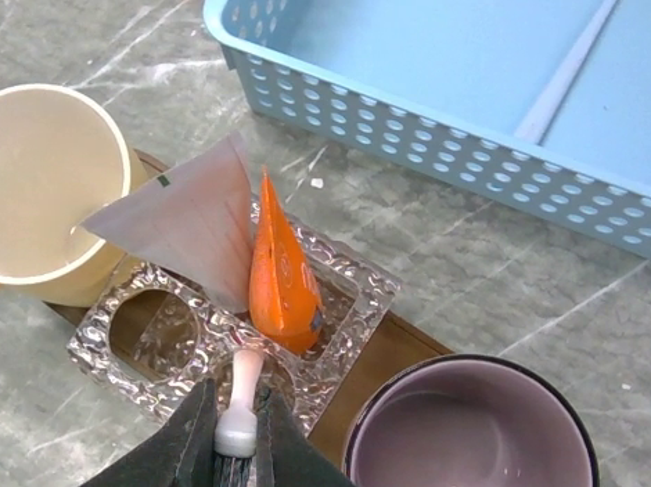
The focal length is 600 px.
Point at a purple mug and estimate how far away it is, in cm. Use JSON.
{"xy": [474, 437], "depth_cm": 28.8}
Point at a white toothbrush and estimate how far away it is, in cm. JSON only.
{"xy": [234, 428], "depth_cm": 12.8}
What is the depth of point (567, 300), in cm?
32.8
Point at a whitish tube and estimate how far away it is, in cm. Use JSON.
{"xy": [183, 223], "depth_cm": 17.9}
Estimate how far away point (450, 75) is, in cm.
35.0
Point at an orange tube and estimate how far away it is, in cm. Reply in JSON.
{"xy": [281, 271], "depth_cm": 17.3}
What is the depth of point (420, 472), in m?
0.292
